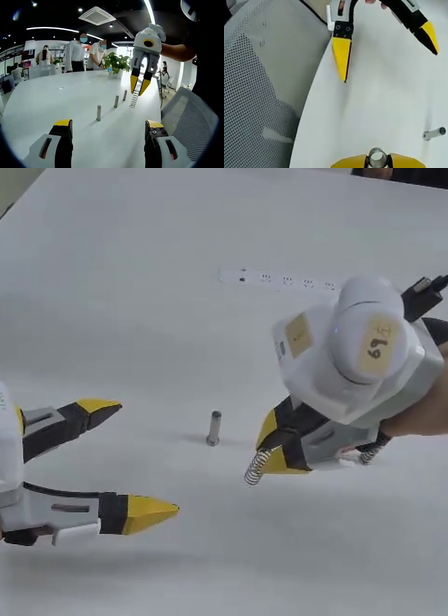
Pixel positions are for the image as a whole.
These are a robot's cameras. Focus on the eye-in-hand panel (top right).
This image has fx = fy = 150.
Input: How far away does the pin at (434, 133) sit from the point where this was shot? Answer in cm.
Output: 16.9 centimeters.
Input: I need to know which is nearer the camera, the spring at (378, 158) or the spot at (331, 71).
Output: The spring at (378, 158).
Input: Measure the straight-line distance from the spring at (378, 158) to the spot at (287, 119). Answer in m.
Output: 0.203 meters.
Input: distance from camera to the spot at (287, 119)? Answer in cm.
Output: 27.1 centimeters.
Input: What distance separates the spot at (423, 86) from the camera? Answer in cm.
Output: 24.5 centimeters.
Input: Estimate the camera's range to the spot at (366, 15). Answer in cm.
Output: 34.9 centimeters.
